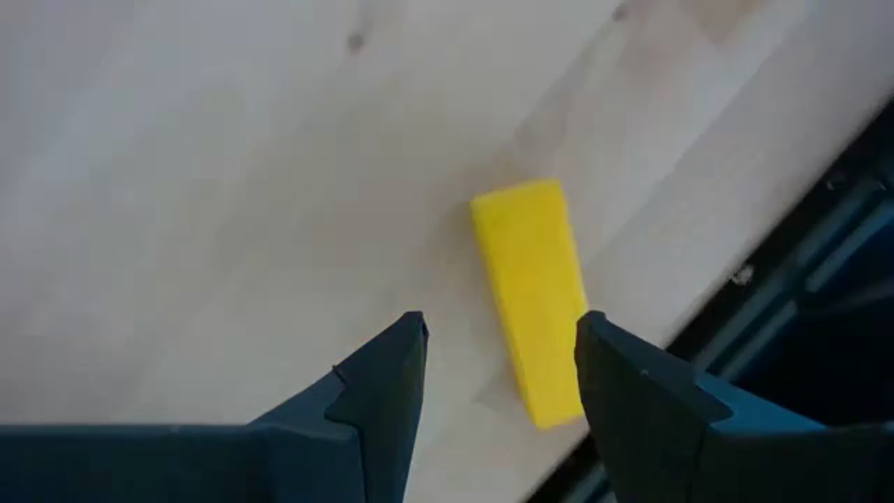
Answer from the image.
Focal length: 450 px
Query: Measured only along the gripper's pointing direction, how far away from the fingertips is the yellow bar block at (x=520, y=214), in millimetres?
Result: ~31 millimetres
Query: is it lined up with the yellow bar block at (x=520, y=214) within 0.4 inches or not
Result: nope
